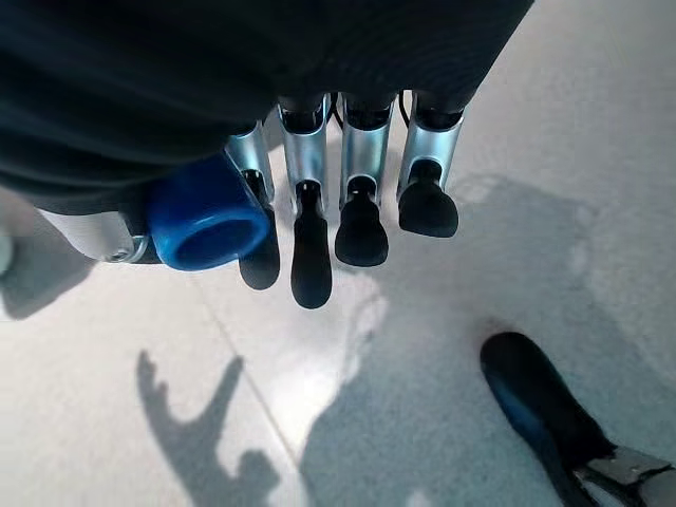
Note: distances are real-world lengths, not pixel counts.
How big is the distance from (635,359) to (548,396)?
0.121 metres

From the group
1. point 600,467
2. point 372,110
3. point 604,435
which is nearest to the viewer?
point 372,110

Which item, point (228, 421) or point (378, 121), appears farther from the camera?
point (228, 421)

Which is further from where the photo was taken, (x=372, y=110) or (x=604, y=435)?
(x=604, y=435)

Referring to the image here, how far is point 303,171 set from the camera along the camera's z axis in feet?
0.426

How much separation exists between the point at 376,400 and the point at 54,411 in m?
0.381

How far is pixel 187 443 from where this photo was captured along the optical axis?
38.0 centimetres

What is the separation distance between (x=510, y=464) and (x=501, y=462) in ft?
0.036

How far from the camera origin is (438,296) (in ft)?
1.325

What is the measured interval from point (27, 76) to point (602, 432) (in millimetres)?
524

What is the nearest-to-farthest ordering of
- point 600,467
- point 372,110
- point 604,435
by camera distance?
1. point 372,110
2. point 600,467
3. point 604,435

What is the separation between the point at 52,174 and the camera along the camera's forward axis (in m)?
0.053

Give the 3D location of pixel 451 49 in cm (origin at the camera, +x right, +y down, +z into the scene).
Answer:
(2.8, -4.7, 7.2)

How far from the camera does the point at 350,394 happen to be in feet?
1.278

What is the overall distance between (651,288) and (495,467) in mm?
275

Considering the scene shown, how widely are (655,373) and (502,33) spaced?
0.485 metres

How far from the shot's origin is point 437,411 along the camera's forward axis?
1.272ft

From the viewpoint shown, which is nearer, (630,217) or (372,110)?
(372,110)

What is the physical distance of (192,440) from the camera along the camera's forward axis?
0.380 metres

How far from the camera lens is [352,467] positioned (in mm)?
379

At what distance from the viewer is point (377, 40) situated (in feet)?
0.211

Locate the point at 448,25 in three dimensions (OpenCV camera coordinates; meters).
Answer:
(0.025, -0.048, 0.066)

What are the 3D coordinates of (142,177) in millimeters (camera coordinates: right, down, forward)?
(-33, -17, 61)
